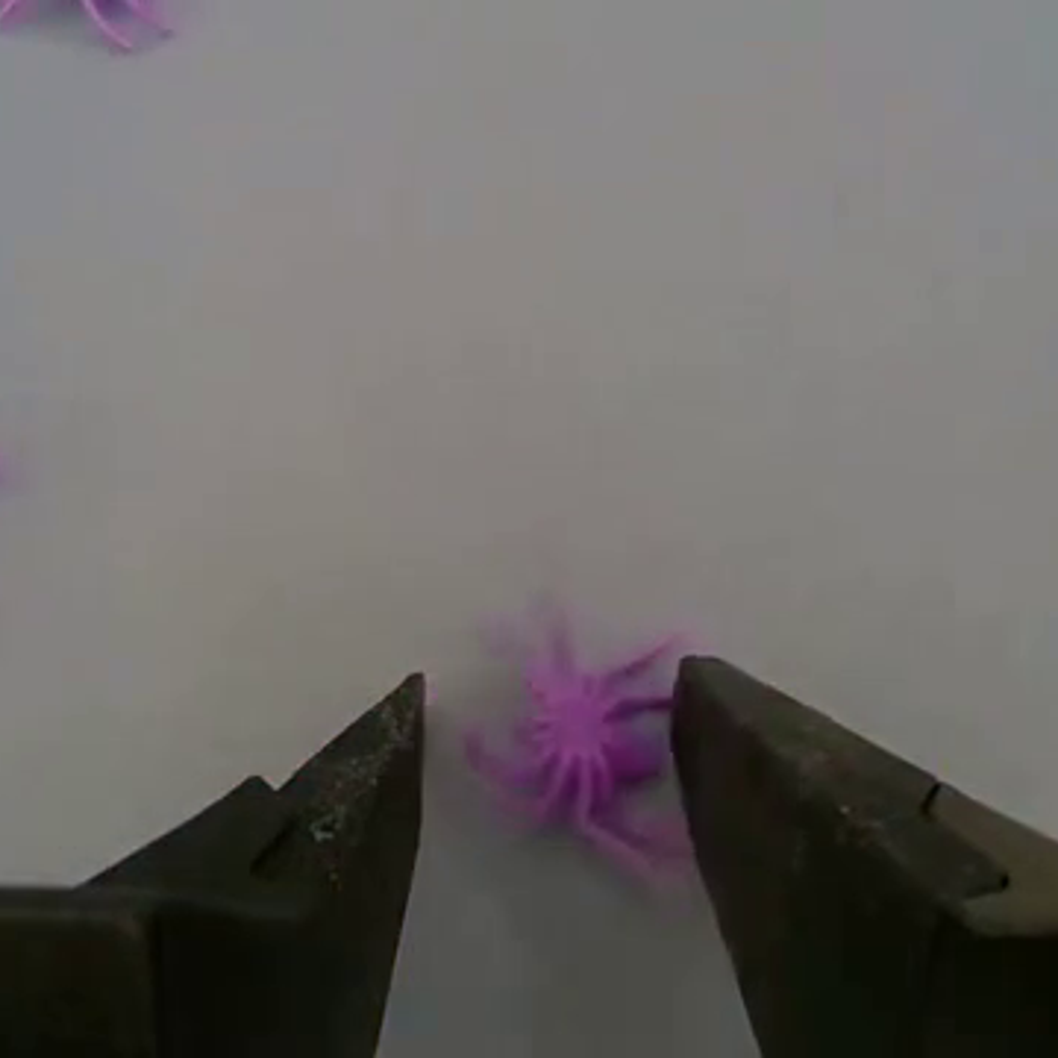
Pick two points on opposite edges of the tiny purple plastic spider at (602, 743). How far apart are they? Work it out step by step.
Actual span ≈ 2.3 cm
Opposite edges: (563, 823), (651, 647)
Span in pixels = √((651 - 563)² + (823 - 647)²) = 197 px
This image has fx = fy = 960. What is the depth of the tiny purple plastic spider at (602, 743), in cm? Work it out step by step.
Depth = focal length × actual span / span in pixels = 960 × 2.3 / 197 = 11.2 cm
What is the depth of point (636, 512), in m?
0.118
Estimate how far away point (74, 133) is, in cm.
13.9
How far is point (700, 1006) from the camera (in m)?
0.097
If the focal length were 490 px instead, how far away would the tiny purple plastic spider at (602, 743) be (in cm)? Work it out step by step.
Depth = focal length × actual span / span in pixels = 490 × 2.3 / 197 = 5.7 cm
